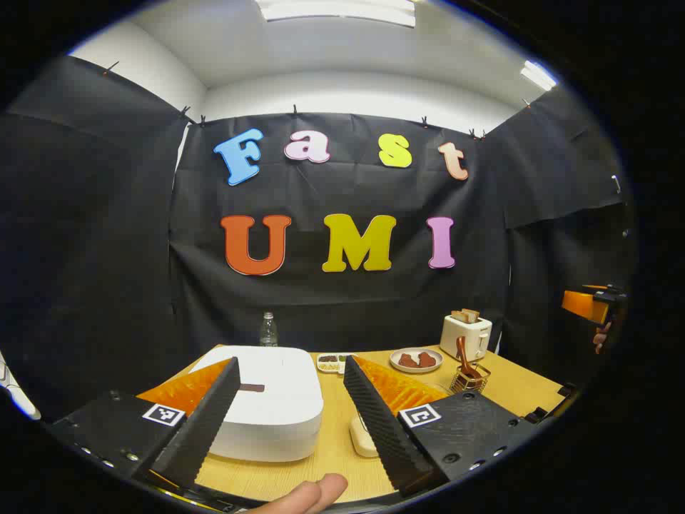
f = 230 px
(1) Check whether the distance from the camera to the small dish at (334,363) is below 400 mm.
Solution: nope
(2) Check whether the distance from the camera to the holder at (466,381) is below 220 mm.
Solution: nope
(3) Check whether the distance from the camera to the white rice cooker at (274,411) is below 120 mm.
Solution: nope
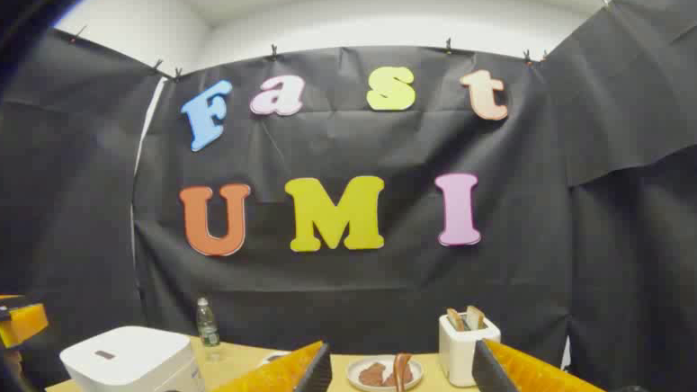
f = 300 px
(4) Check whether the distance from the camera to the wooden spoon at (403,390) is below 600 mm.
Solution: yep
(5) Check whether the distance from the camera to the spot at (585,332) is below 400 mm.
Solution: nope
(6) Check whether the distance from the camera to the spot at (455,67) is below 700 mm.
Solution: nope
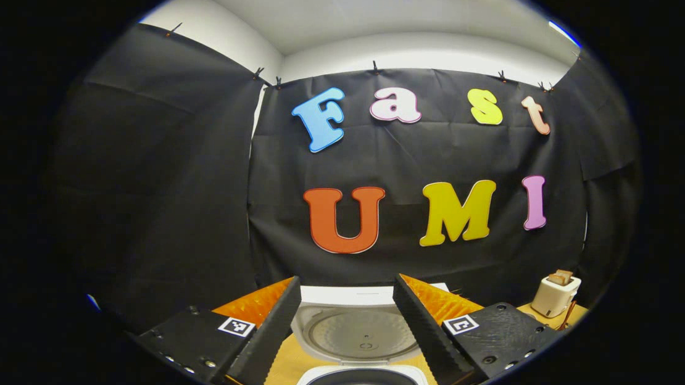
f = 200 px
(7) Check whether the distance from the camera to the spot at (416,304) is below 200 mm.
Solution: yep
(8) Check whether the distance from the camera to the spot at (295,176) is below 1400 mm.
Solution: yep
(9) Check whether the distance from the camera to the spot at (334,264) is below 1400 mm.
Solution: yep
